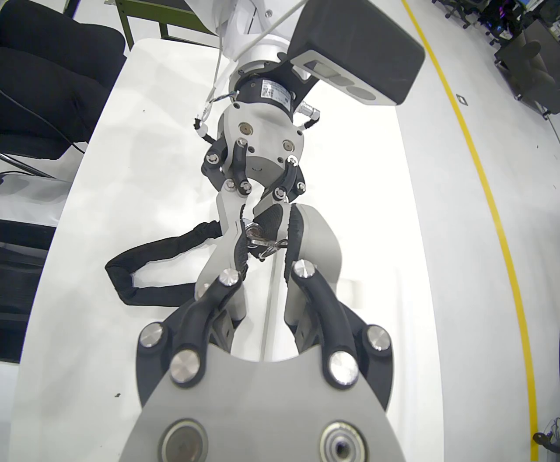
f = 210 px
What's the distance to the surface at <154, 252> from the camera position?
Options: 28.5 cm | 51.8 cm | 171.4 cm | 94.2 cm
28.5 cm
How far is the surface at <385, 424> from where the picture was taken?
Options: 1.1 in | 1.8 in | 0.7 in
1.8 in
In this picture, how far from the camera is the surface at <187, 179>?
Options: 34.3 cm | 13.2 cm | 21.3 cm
34.3 cm
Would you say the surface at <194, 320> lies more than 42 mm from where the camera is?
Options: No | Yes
Yes
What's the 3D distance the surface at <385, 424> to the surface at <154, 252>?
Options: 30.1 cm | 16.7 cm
30.1 cm
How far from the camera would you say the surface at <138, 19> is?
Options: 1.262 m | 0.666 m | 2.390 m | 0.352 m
1.262 m
